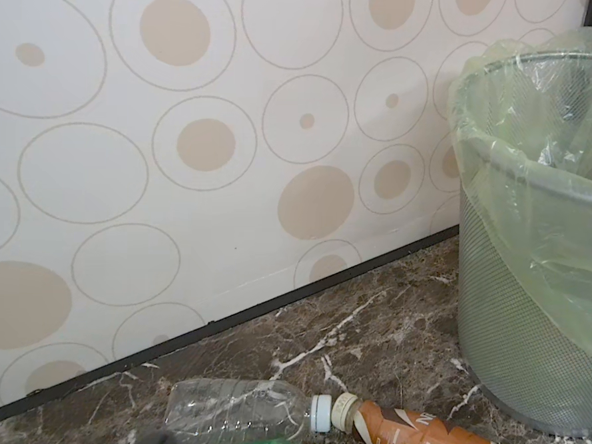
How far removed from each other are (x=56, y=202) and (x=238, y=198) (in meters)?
0.17

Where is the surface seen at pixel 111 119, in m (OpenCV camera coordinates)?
(-0.165, -0.091, 0.470)

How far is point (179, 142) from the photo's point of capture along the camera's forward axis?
0.50 m

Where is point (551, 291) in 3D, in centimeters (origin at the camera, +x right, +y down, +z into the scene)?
(18.7, 4.9, 29.6)

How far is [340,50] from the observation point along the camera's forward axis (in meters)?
0.49

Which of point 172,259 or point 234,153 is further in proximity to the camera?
point 172,259

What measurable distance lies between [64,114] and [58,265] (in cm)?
15.8

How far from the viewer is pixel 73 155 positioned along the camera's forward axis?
478 millimetres

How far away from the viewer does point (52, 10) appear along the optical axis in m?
0.41

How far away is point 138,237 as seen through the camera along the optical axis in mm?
546

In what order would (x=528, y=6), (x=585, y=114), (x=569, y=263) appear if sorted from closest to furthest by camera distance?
1. (x=569, y=263)
2. (x=585, y=114)
3. (x=528, y=6)

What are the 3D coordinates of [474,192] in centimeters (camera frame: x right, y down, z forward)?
(13.7, -2.1, 32.1)

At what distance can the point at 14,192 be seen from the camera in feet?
1.58

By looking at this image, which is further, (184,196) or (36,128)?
(184,196)

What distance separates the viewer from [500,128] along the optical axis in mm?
430

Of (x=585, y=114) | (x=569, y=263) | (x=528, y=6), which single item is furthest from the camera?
(x=528, y=6)

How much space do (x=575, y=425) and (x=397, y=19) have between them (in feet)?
1.46

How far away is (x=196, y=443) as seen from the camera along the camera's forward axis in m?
0.46

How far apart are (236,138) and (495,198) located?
12.13 inches

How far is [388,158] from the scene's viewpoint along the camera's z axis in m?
0.59

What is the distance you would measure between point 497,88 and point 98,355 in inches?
21.27

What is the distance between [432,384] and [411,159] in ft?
0.92

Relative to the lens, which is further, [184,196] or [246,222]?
[246,222]
